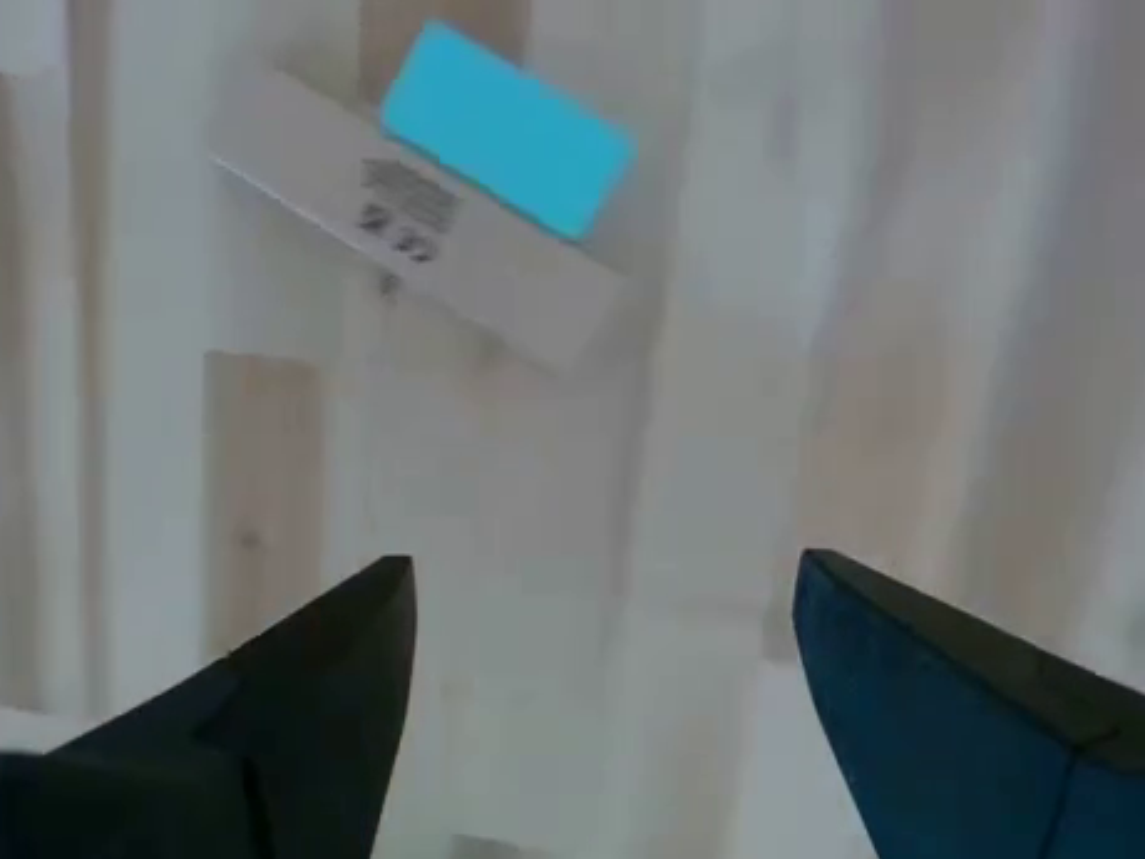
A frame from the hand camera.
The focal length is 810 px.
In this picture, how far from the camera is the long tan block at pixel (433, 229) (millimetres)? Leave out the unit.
212
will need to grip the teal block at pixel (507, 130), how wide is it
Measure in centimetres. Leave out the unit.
3.0
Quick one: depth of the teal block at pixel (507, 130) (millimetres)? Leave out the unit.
204
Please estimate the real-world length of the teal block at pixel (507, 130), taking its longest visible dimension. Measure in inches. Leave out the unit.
2.4
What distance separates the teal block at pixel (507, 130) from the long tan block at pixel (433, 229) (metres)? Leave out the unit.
0.031
